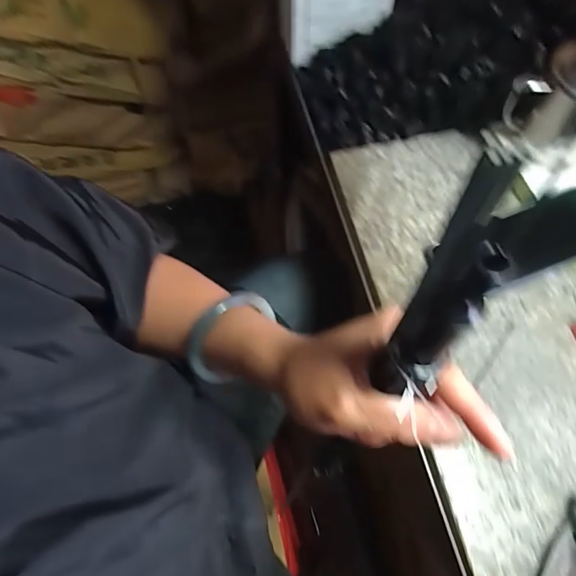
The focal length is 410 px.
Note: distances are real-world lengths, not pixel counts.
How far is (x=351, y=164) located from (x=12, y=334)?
0.362 m

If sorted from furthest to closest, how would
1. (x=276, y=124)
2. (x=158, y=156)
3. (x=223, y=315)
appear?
1. (x=158, y=156)
2. (x=276, y=124)
3. (x=223, y=315)

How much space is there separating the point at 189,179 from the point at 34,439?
4.077 ft

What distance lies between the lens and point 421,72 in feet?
1.547

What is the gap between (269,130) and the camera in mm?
1200

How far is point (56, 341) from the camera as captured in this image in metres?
0.219

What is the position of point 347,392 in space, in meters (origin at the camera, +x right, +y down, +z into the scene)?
(0.028, 0.050, 0.188)

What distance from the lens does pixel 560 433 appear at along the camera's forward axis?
1.059ft

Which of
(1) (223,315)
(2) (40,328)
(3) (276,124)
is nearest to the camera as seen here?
(2) (40,328)

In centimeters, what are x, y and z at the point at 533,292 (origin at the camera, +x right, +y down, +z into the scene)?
(23.1, 0.6, 37.8)

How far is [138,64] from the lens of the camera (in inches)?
40.91

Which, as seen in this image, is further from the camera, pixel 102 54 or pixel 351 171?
pixel 102 54

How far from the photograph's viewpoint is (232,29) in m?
0.976

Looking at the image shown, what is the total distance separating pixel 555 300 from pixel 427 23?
33.9 cm

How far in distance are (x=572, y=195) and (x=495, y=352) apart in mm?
173

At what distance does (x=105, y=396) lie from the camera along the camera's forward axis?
236 mm

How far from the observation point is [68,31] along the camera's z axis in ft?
3.157

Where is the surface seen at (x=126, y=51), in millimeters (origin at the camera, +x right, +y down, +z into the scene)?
(-355, -514, 1011)

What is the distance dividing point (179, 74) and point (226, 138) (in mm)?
228

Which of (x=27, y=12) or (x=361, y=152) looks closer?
(x=361, y=152)

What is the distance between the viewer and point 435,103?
0.476 m

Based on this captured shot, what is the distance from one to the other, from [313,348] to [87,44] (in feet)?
3.458

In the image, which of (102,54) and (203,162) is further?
(203,162)
